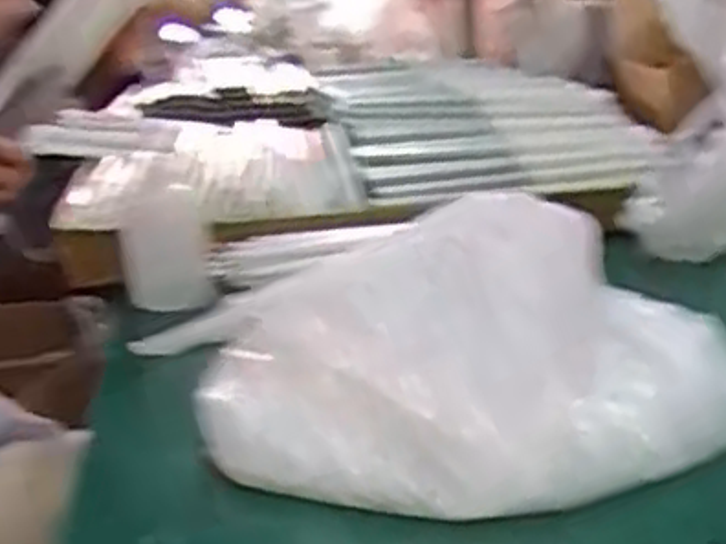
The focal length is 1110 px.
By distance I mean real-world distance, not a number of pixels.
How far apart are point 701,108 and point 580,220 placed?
354mm

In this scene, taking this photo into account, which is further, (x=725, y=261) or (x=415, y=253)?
(x=725, y=261)

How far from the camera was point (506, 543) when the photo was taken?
48.6 centimetres

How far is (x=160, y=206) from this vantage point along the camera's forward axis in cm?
88.4

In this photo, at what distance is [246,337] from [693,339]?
0.26 meters

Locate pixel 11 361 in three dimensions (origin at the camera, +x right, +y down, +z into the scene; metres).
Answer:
(-0.605, 0.158, 1.950)

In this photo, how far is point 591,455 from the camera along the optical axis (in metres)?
0.51

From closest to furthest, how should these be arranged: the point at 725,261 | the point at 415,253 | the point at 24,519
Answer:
the point at 415,253
the point at 725,261
the point at 24,519

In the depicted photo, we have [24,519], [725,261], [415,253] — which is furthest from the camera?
[24,519]

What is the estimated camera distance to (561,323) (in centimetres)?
58.7

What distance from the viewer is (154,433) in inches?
26.26

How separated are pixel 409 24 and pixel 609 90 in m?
0.65

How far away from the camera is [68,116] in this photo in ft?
4.18

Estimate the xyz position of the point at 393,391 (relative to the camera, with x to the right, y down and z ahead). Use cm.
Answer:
(1.4, 5.6, 51.1)

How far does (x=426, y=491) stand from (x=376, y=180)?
18.37 inches

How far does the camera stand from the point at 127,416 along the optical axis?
703mm

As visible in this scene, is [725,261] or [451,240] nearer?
[451,240]

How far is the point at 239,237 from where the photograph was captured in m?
0.89

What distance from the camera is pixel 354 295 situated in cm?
54.4

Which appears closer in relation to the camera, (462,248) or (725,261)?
(462,248)

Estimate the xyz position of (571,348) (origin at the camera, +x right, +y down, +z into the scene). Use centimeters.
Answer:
(11.0, 4.1, 57.5)

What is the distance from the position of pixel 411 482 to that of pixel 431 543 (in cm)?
3.2

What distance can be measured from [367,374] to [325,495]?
0.206 feet
